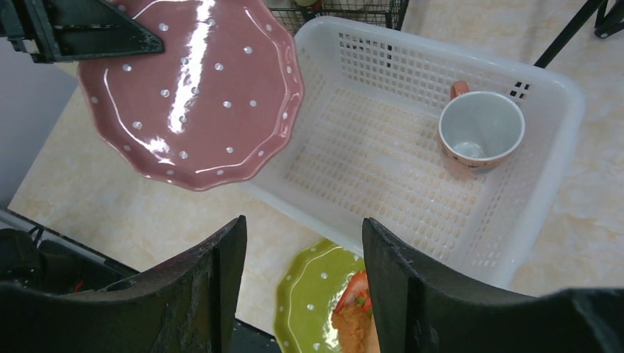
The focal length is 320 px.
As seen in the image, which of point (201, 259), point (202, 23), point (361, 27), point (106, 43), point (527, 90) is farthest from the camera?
point (361, 27)

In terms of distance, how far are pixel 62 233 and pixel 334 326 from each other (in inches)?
21.31

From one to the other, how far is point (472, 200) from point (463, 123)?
101 mm

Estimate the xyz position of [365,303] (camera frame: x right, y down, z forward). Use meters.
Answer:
(0.063, 0.147, 0.375)

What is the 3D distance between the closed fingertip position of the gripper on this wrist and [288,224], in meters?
0.325

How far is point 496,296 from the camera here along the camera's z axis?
0.202 ft

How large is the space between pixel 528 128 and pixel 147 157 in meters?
0.412

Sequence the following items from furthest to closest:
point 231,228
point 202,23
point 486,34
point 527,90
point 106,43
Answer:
point 486,34 > point 527,90 > point 202,23 > point 106,43 > point 231,228

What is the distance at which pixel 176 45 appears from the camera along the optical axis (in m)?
0.291

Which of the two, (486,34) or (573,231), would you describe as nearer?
(573,231)

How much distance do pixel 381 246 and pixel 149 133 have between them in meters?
0.267

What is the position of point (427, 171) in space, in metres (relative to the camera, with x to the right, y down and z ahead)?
(0.157, -0.010, 0.434)

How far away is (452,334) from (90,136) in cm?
77.1

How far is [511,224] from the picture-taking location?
312mm

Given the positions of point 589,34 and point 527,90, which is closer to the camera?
point 527,90

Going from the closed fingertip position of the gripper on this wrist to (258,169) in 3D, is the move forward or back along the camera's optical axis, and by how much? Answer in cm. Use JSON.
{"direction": "forward", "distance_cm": 16.2}

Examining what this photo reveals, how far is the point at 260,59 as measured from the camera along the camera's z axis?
1.000 ft

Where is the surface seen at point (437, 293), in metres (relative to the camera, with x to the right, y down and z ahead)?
(0.025, 0.023, 0.063)

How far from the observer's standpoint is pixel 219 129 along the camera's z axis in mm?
307

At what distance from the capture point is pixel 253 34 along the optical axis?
0.301 meters

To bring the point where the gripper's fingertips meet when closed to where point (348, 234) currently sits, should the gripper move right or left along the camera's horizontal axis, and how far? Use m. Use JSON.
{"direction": "right", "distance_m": 0.043}

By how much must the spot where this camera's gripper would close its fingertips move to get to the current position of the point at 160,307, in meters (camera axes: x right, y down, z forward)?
(-0.026, 0.005, -0.086)

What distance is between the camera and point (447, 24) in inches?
19.90

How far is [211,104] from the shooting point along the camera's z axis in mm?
303

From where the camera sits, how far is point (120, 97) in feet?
0.949

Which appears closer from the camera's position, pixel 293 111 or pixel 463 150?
pixel 293 111

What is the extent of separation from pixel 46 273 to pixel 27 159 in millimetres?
373
